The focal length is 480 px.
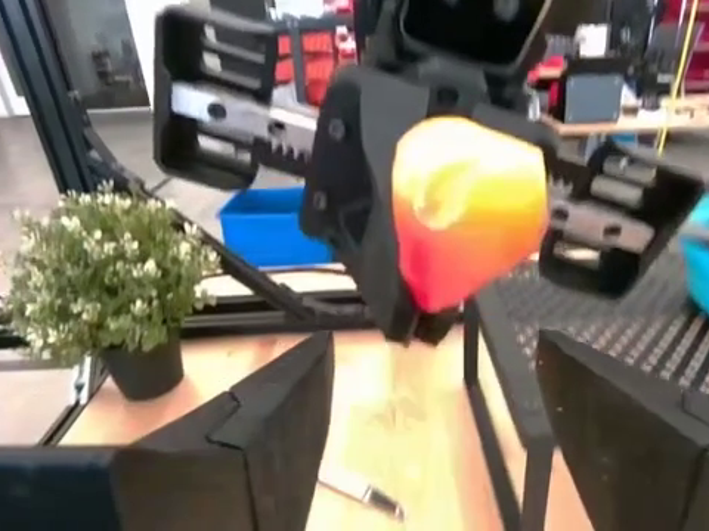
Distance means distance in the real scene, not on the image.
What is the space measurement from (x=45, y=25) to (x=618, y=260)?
0.534 metres

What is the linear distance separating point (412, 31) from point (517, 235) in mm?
114

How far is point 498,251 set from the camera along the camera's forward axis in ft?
0.258

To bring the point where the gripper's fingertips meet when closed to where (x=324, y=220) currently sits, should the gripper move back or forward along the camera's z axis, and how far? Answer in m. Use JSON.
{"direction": "forward", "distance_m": 0.052}

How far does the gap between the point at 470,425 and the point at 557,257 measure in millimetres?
307

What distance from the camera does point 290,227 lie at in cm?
213.5

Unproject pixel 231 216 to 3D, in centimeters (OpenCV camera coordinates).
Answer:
(-55.8, -22.5, 222.0)

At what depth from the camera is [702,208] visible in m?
0.369

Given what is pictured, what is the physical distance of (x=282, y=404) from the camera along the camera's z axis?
0.071 metres

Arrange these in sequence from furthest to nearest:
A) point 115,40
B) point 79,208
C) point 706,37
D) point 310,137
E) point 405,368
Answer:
point 115,40 → point 706,37 → point 405,368 → point 79,208 → point 310,137

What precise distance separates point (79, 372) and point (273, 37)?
1.660 ft

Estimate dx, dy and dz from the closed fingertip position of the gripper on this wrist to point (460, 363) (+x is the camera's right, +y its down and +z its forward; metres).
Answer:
(0.101, 0.091, 0.419)

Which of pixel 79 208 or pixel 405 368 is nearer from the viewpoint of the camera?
pixel 79 208

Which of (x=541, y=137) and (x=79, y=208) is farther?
(x=79, y=208)

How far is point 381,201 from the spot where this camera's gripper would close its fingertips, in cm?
4.0

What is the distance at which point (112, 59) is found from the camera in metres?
4.675

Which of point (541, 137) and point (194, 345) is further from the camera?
point (194, 345)

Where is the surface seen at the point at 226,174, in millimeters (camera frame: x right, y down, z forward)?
(-46, -33, 177)

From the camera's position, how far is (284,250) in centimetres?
218.1

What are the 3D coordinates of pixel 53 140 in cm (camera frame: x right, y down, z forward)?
(-30.6, -12.8, 50.6)

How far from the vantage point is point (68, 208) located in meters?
0.429

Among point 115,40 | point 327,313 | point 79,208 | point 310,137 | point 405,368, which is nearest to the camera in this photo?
point 310,137

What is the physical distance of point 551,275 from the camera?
179mm

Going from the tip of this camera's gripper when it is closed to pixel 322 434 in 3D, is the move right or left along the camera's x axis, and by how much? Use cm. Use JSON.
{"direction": "left", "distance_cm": 2.4}

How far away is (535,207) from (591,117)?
2.201m

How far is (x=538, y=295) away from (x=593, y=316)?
4.7 cm

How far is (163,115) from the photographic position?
0.161m
